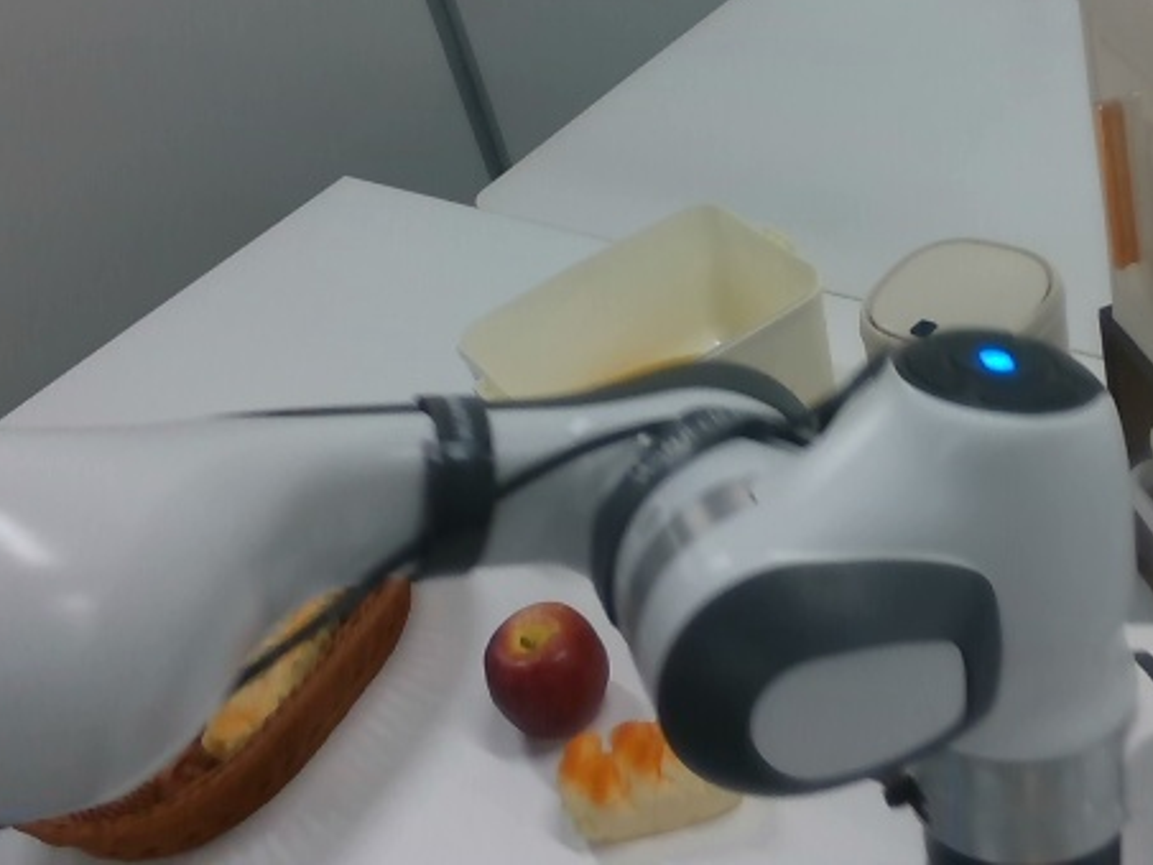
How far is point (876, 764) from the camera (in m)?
0.484
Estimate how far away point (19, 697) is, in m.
0.394
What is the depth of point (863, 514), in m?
0.483
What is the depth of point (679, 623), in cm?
47.9
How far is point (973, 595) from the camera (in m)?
0.485
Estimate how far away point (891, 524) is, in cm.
48.3
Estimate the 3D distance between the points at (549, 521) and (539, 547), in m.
0.011
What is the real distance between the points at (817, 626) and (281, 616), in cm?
17.8
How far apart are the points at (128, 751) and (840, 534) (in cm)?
21.2
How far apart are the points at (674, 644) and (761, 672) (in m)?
0.029
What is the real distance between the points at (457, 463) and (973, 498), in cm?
18.2
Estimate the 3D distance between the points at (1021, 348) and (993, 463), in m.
0.055
